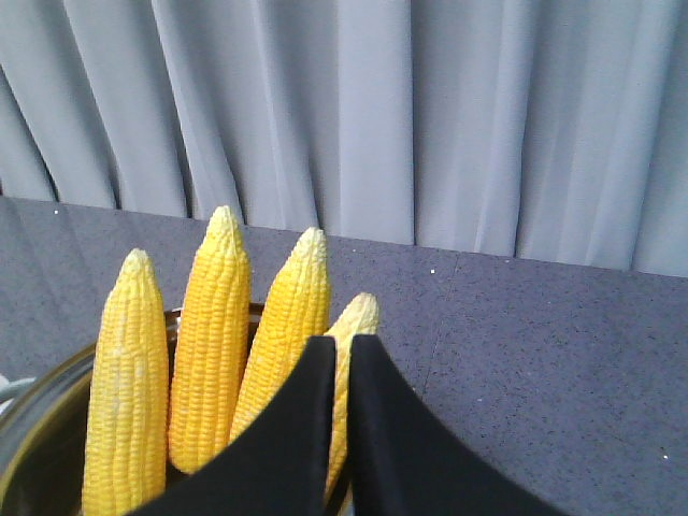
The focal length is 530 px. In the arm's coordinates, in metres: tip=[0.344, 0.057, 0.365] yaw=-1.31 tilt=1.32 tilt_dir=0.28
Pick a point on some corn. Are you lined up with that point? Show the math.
Corn: pixel (127, 405)
Spot straight below the gripper: below the picture
Offset right in the picture ≈ -0.147 m
Offset up in the picture ≈ 0.140 m
Picture right, in the arm's axes = (cos(yaw), sin(yaw)) = (cos(-1.31), sin(-1.31)) = (0.258, -0.966)
Picture up, in the arm's axes = (-sin(yaw), cos(yaw)) = (0.966, 0.258)
Move = offset right * picture right + offset up * picture up = -0.147 * (0.258, -0.966) + 0.140 * (0.966, 0.258) = (0.097, 0.178) m
Goal = tip + move = (0.344, 0.057) + (0.097, 0.178) = (0.441, 0.235) m
Length of the move = sqrt(0.097^2 + 0.178^2) = 0.203 m
Lined up (within 0.02 m)? 0.203 >= 0.02, so no
